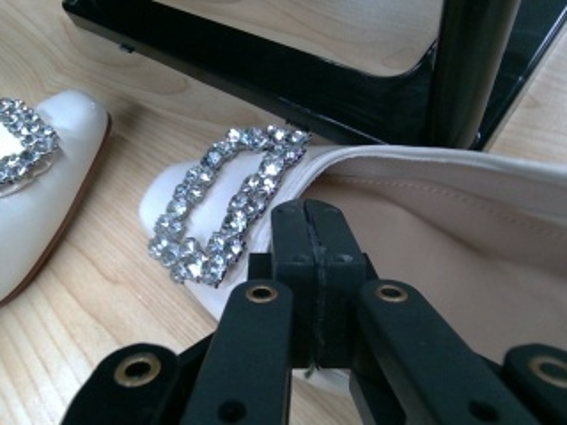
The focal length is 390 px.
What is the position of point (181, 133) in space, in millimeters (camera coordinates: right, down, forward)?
(-50, -39, 188)

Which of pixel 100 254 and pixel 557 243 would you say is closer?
pixel 557 243

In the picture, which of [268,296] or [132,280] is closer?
[268,296]

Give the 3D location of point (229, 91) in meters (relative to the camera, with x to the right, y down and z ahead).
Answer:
(-0.027, -0.060, 0.188)

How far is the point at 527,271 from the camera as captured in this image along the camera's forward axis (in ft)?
0.34

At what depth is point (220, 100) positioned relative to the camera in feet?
0.63

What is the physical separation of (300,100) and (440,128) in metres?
0.07

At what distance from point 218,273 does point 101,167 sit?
0.11 meters

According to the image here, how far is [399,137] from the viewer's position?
5.59 inches

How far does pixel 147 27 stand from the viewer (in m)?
0.21

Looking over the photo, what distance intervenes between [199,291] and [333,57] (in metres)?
0.12

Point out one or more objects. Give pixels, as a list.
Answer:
- buckle (229, 204)

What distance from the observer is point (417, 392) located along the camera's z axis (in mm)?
51

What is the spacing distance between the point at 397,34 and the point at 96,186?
6.36 inches

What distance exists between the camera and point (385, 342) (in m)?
0.06

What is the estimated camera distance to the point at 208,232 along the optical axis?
0.461 ft

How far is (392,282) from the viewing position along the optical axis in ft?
0.25

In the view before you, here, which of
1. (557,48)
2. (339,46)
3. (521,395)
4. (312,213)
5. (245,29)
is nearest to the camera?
(521,395)
